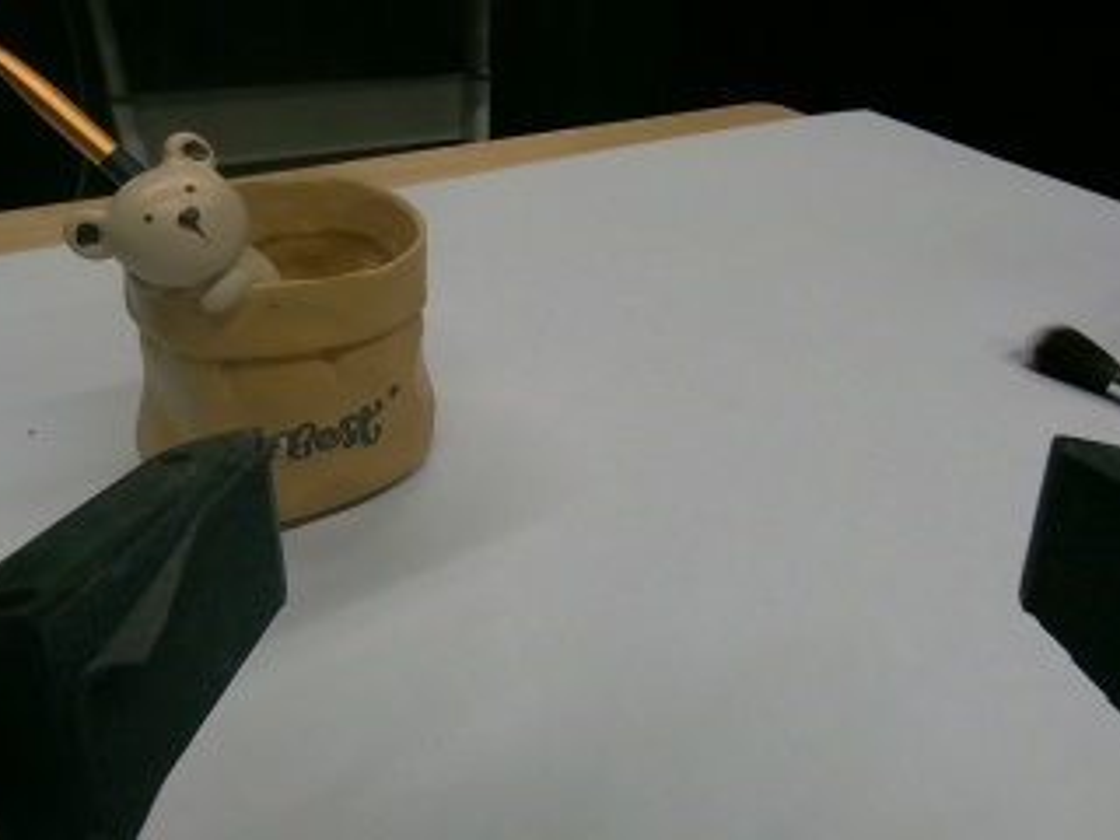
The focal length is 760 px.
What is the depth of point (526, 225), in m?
0.397
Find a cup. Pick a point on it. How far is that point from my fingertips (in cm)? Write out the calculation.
Where the fingertips would meet: pixel (645, 465), depth ~ 11.2 cm
Cup: pixel (292, 351), depth ~ 18.3 cm
Ahead = object depth - fingertip depth = 18.3 - 11.2 = 7.1 cm
Right of the fingertips ~ -7.8 cm
Down from the fingertips ~ -2.3 cm
Distance = sqrt(ahead**2 + right**2 + down**2) = sqrt(7.1**2 + (-7.8)**2 + (-2.3)**2) = 10.8 cm
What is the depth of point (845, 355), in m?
0.324
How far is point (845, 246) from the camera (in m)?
0.413
